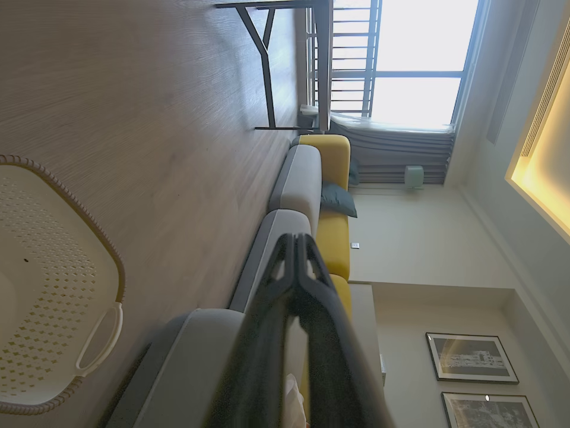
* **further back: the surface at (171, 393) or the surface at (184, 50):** The surface at (184, 50).
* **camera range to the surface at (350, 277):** 9 ft.
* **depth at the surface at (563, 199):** 8 ft.
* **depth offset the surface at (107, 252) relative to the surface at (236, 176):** -3 ft.
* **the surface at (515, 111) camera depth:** 10 ft.
